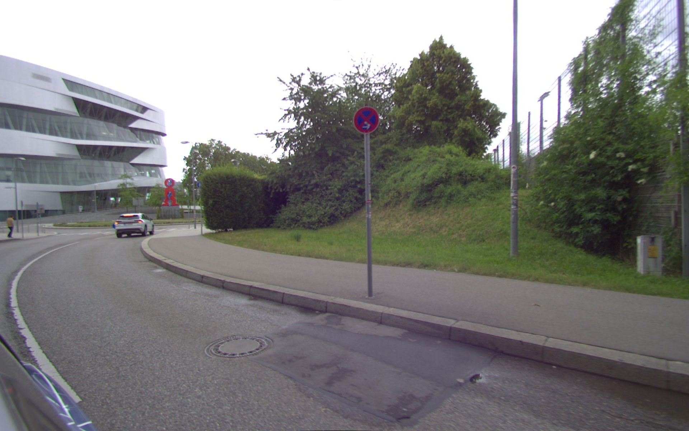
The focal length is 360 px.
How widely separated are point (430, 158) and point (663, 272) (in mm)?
12845

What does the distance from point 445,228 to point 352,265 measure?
20.4 ft

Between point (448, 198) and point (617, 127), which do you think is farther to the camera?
point (448, 198)

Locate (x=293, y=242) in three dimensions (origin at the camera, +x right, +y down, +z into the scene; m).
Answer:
(-1.93, 1.17, 15.11)

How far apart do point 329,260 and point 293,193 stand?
16.1m

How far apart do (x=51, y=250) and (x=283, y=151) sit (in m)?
15.0

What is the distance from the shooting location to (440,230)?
45.5 feet

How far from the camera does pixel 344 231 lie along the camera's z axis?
763 inches

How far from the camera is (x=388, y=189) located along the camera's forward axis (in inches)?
830

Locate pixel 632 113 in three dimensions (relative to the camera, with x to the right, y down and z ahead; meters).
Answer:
(6.48, -2.17, 7.91)

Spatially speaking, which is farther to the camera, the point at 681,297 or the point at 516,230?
the point at 516,230

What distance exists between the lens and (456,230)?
1290cm

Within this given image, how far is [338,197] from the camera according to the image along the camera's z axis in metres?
22.6

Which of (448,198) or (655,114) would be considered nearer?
(655,114)

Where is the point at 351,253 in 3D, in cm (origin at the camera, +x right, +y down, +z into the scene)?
(40, 119, 1111)

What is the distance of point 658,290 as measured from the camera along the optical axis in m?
5.58

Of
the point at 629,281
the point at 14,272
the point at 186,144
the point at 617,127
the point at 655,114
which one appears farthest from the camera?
the point at 186,144

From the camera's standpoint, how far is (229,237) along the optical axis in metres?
19.6

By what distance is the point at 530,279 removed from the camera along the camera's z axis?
6.59 m

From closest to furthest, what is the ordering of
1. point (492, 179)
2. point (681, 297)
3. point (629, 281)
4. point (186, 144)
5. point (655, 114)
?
point (681, 297)
point (629, 281)
point (655, 114)
point (492, 179)
point (186, 144)

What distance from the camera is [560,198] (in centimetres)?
950

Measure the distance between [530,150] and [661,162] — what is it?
37.4 feet

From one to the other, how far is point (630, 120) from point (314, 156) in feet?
60.8
